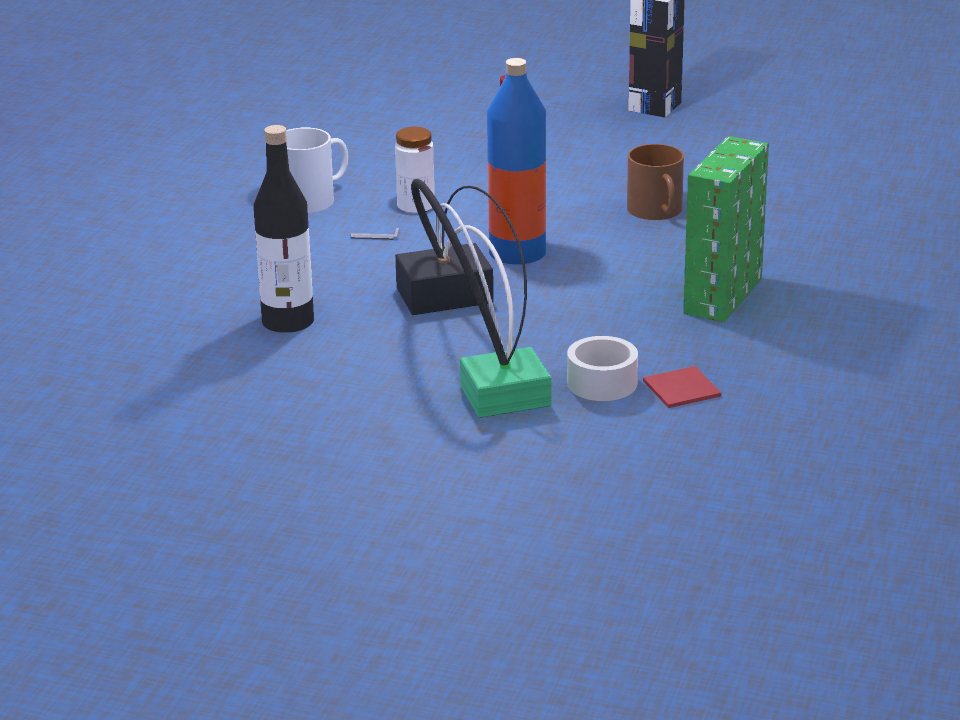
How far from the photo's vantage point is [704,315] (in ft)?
10.513

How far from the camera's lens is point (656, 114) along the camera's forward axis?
12.636ft

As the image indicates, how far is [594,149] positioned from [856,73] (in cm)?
58.3

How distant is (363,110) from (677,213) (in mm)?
681

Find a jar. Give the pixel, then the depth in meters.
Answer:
[413,165], 3.478 meters

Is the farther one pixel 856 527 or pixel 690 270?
pixel 690 270

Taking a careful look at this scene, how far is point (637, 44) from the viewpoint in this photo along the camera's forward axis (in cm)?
380.7

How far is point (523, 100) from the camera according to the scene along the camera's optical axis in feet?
10.673

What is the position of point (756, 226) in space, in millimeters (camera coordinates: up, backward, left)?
(195, -3233, -403)

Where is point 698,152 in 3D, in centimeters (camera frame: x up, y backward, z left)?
(34.8, -371.6, -36.7)

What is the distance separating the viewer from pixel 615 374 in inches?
117.65

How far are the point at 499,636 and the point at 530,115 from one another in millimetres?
983

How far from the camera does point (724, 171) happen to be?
10.232ft

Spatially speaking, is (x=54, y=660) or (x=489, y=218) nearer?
(x=54, y=660)

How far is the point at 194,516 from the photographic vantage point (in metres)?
2.775

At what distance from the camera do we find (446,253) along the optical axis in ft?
10.646

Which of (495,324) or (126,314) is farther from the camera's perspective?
(126,314)

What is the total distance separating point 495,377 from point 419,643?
53.7cm

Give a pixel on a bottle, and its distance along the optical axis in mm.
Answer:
(517,167), 3287 mm
